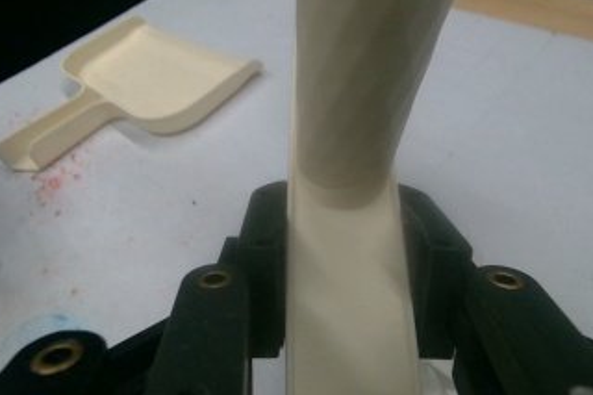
Before I go further, how long is the handle @ (30, 151)?
=> Probably 8.5 cm.
With the gripper opened to 2 cm, will the handle @ (30, 151) fit between the fingers?
=> no
In terms of distance to the camera, which is greater: the dustpan or the handle @ (30, 151)?
=> I'd go with the dustpan.
